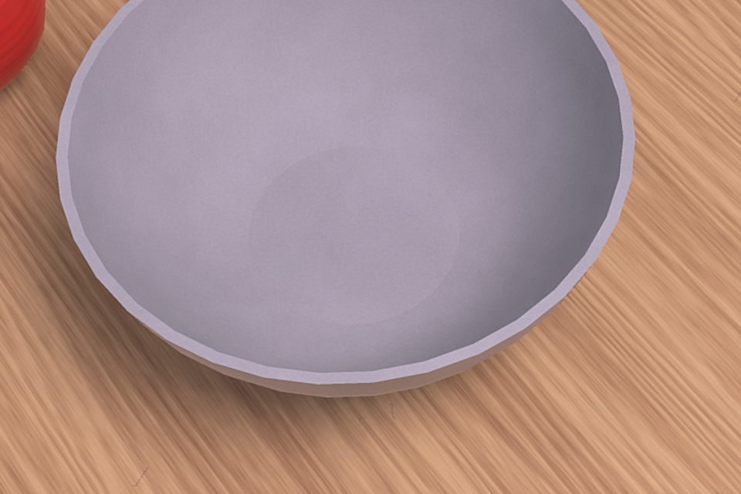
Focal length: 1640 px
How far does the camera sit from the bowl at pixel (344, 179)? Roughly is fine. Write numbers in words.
Forty-eight centimetres.
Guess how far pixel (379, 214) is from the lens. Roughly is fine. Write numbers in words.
Forty-seven centimetres.
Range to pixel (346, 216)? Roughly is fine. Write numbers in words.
Forty-seven centimetres.
